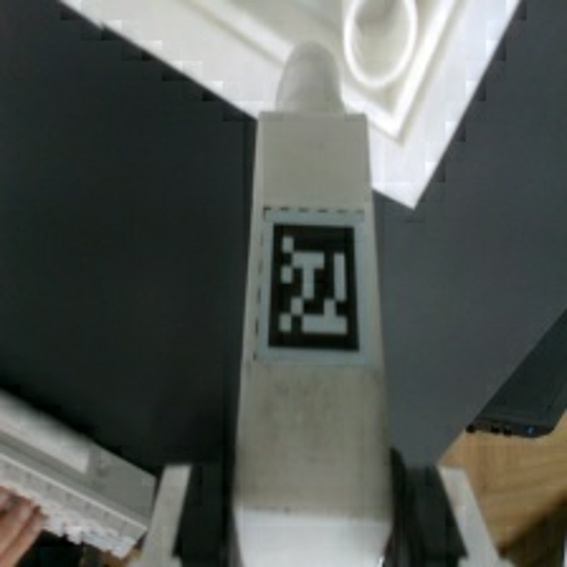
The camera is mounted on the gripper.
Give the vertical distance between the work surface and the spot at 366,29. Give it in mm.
17 mm
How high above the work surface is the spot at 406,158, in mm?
29 mm
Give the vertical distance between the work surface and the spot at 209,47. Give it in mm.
29 mm
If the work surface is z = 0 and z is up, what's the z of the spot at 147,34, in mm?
29 mm
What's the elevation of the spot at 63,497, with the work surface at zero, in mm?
36 mm
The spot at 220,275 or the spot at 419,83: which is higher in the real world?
the spot at 419,83
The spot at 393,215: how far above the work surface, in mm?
0 mm
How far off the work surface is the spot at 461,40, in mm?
29 mm
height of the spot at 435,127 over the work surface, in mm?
30 mm
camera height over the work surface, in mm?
197 mm
